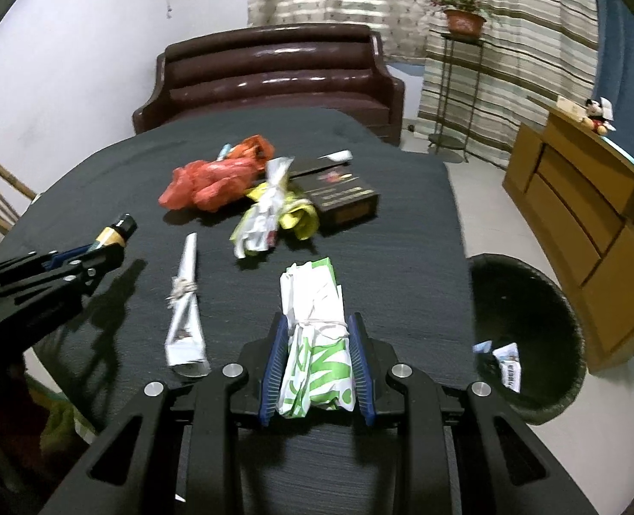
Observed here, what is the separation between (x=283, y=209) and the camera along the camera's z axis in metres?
0.193

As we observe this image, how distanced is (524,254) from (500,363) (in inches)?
38.17

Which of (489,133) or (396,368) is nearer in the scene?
(396,368)

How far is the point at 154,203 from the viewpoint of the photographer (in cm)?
24.9

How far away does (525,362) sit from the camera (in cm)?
28.5

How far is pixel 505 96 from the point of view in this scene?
1.216 metres

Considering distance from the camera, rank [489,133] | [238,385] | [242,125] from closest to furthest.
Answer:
[238,385] < [242,125] < [489,133]

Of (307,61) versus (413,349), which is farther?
(307,61)

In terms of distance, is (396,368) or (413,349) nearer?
(396,368)

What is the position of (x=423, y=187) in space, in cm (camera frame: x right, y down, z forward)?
(10.9, -7.2, 24.9)

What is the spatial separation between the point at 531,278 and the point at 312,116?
50.0 cm

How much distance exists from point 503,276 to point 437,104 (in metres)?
1.908

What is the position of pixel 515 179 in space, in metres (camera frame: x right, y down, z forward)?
(1.181, -0.466, 1.190)

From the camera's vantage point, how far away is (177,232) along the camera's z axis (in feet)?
0.692

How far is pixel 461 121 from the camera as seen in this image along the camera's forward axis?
153.9 cm

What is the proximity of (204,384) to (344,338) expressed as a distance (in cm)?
6.0

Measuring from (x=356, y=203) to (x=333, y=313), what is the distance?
0.109 m

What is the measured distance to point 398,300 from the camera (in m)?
0.154

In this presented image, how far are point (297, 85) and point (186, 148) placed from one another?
169.5cm

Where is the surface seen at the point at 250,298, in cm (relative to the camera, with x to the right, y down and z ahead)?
(-4.2, 2.5, 16.0)

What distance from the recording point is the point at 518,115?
121.6 cm

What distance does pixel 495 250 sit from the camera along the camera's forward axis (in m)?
0.989

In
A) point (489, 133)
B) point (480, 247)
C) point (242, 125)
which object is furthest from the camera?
point (489, 133)
